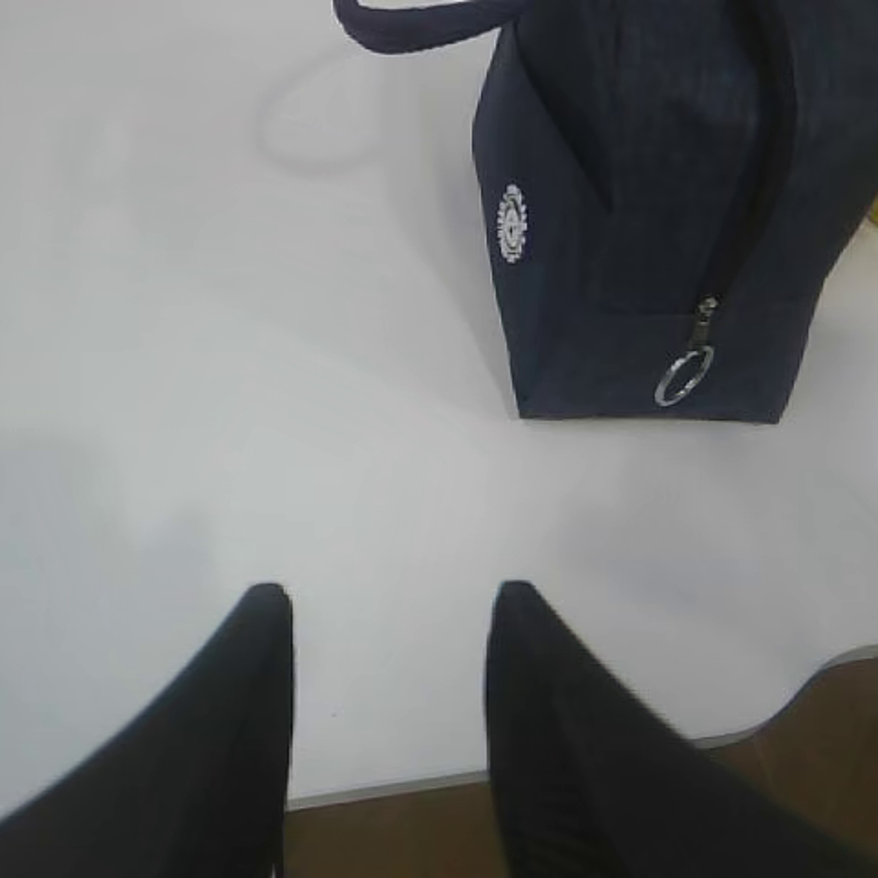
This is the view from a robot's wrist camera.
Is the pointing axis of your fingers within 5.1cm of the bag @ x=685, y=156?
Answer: No.
